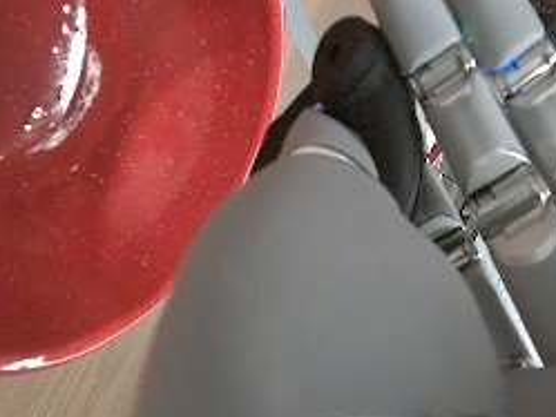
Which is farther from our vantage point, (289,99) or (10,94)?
(289,99)

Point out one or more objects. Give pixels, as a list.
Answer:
- air blower (351, 90)

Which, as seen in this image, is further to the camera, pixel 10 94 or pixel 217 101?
pixel 217 101

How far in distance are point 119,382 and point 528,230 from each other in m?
0.301

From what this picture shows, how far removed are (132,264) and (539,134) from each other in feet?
0.585

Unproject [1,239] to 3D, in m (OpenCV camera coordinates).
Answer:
(-0.096, 0.011, 0.207)

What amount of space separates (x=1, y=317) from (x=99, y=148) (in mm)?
79

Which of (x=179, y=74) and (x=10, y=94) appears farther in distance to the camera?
(x=179, y=74)

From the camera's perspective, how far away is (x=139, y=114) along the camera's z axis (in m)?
0.240

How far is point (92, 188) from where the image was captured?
23.6cm

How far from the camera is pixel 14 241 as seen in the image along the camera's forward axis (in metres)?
0.211

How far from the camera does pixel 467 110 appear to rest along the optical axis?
4.05 inches

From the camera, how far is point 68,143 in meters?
0.228

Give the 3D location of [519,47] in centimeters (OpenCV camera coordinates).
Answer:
(5.3, -3.3, 10.2)

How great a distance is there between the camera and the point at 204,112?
9.41 inches

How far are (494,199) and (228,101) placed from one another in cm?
15.7

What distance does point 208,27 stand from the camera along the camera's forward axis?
22.3 cm

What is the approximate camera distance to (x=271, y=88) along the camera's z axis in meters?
0.229
